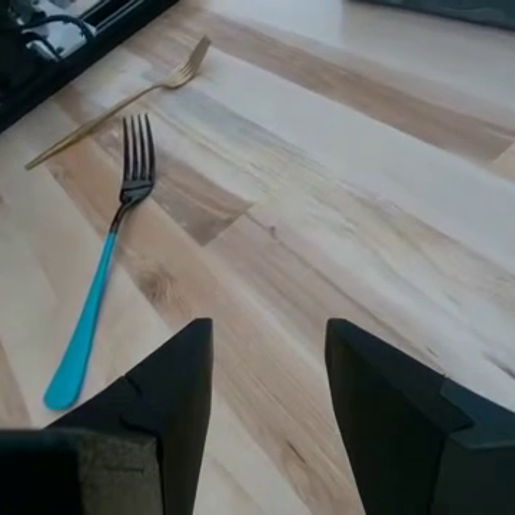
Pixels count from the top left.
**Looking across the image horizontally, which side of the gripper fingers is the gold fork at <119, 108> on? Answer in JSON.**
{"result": "left"}

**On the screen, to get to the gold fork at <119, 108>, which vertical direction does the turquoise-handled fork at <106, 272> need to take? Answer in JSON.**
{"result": "up"}

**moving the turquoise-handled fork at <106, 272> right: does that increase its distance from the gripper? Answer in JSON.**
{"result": false}

